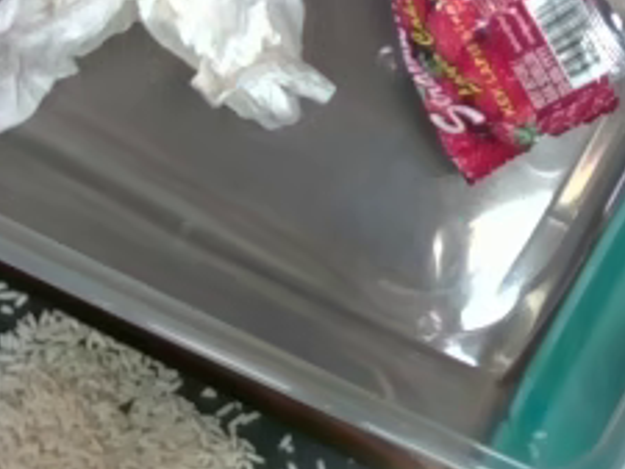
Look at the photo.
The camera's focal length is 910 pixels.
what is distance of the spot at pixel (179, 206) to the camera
12.3 in
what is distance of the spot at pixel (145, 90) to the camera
12.2 in
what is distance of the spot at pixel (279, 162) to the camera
12.2 in
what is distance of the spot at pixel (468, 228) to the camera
12.1 in
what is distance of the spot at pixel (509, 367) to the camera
12.2 in
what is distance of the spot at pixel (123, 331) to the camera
12.4 in
